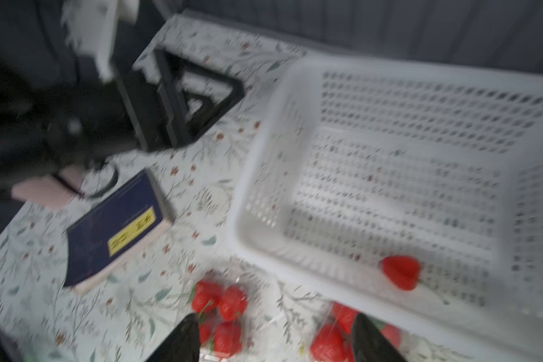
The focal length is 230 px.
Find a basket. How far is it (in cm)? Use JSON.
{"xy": [261, 156], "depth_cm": 27.0}
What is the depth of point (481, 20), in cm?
30.5
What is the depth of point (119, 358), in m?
0.336
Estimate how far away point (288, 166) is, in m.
0.326
